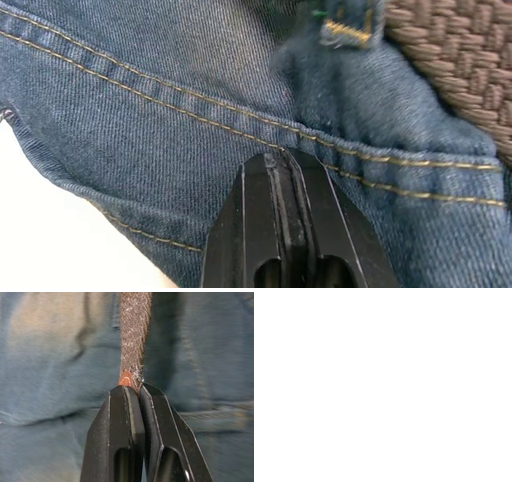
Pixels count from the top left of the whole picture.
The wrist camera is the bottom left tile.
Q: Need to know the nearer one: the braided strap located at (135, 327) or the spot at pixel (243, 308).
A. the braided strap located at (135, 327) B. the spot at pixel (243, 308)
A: A
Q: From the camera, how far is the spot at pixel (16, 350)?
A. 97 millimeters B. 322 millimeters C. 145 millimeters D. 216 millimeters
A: D
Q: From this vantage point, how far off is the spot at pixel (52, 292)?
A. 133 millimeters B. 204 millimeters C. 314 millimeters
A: B
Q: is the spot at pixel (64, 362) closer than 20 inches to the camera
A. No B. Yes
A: B
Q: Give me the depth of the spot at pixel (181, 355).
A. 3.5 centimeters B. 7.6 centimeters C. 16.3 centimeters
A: C
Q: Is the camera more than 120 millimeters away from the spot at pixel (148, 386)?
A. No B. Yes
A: A
